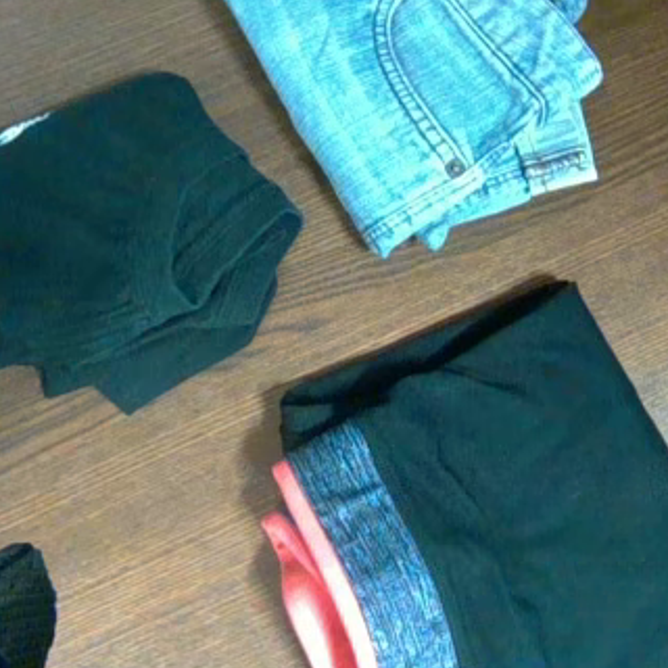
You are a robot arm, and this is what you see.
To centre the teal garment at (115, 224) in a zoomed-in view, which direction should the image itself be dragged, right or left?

right

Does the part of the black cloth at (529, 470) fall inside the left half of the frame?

no

